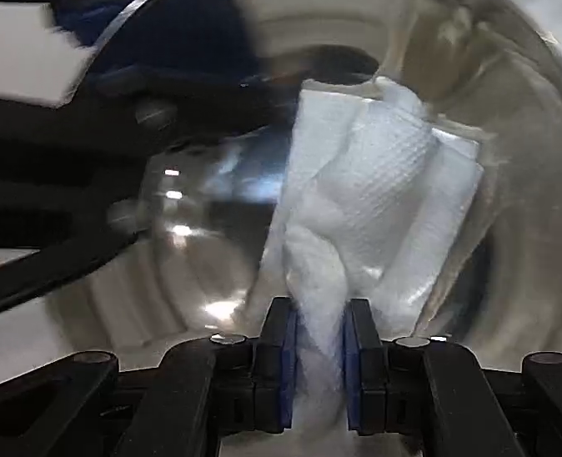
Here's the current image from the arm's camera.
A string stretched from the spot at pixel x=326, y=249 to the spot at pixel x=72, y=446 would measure 82 mm.
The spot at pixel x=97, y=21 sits 193 mm from the camera.
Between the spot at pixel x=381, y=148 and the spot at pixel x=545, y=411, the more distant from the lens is the spot at pixel x=381, y=148.
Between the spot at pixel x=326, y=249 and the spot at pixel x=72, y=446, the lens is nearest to the spot at pixel x=72, y=446.
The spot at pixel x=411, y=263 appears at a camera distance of 145 mm.
